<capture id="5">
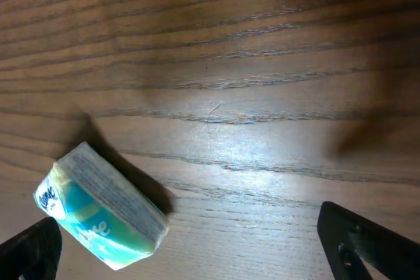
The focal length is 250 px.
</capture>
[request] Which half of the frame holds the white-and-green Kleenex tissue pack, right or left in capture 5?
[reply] left
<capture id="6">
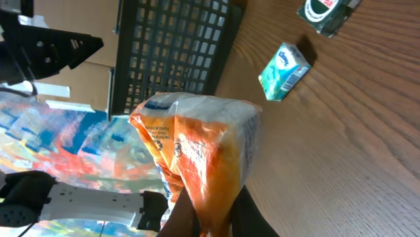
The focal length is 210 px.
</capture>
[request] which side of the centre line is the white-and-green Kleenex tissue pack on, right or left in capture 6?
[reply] right
